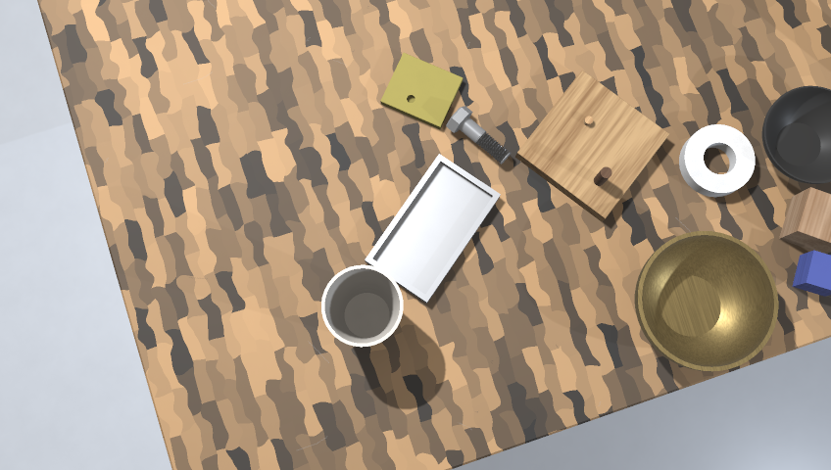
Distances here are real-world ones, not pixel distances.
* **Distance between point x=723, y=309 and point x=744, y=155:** 15.3 cm
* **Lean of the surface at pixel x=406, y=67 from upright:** 90°
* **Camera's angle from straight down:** 10°
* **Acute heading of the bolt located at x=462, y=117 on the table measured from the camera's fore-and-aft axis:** 52°
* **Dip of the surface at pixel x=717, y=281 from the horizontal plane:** 35°
